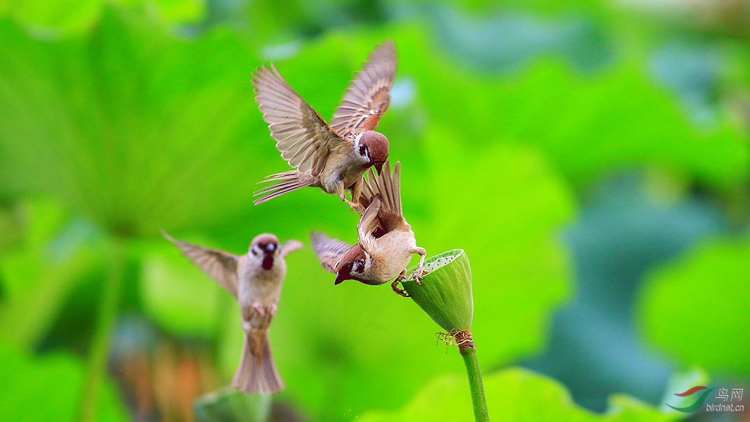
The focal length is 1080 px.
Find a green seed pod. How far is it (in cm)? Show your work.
Pixel: (445, 290)
Opposite edges: (437, 255), (454, 332)
Apparent span = √((454 − 437)² + (332 − 255)²) = 79 px
Real span ≈ 6.7 cm
Distance from the camera = focal length × real span / apparent span = 1080 × 6.7 / 79 = 91.6 cm
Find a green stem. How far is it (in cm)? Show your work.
Pixel: (101, 336)
Opposite edges: (85, 420), (119, 240)
Apparent span = √((119 − 85)² + (420 − 240)²) = 183 px
Real span ≈ 25.8 cm
Distance from the camera = focal length × real span / apparent span = 1080 × 25.8 / 183 = 152.3 cm
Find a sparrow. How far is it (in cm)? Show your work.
Pixel: (323, 139)
Opposite edges: (253, 195), (395, 72)
Apparent span = √((395 − 253)² + (195 − 72)²) = 188 px
Real span ≈ 16.3 cm
Distance from the camera = focal length × real span / apparent span = 1080 × 16.3 / 188 = 93.6 cm
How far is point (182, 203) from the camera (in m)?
1.529
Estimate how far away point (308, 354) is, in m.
1.824
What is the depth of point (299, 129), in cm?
91.7
